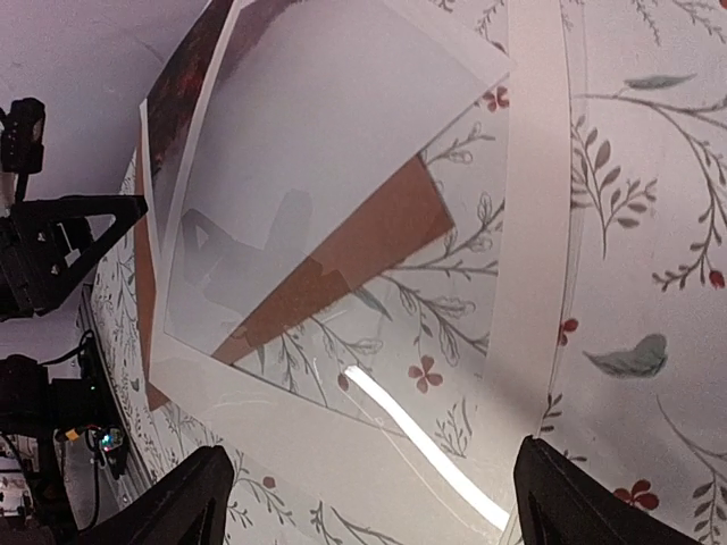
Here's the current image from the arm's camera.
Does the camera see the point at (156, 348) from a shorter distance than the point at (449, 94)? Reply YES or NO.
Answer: NO.
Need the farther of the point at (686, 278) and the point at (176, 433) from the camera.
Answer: The point at (176, 433).
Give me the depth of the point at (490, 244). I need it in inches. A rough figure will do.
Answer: 5 in.
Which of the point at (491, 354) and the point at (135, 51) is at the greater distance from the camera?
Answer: The point at (135, 51).
